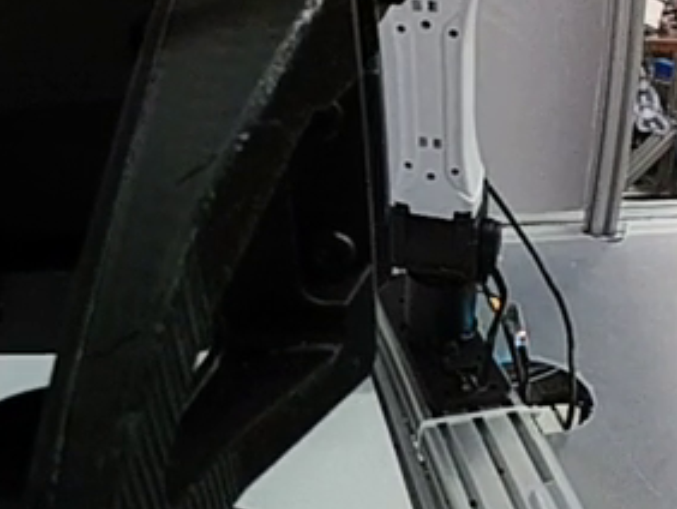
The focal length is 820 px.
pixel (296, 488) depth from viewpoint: 22.4 inches
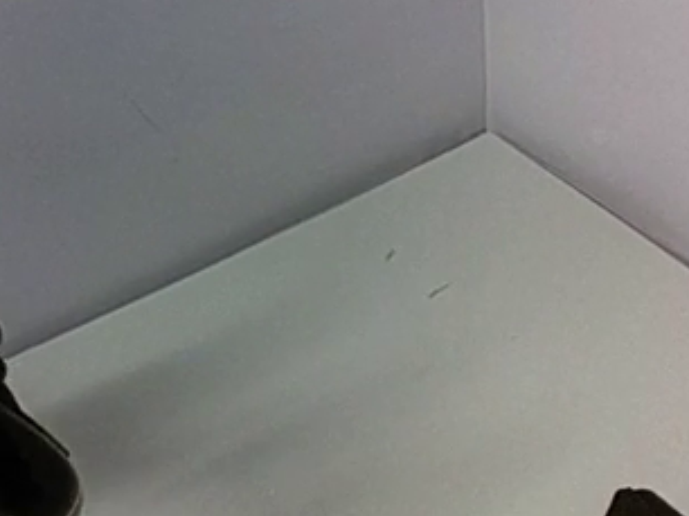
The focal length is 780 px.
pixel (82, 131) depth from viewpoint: 23.3 inches
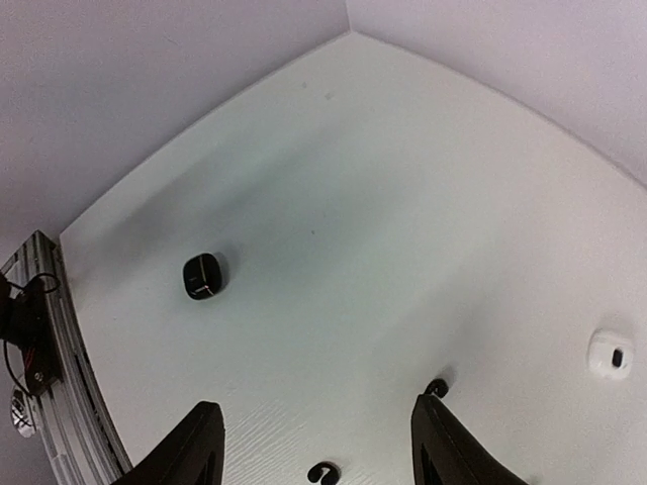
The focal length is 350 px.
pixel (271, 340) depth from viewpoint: 13.4 inches
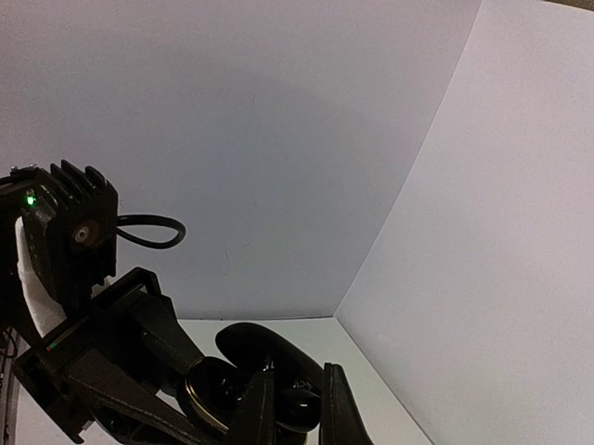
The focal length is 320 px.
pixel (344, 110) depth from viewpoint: 21.7 inches
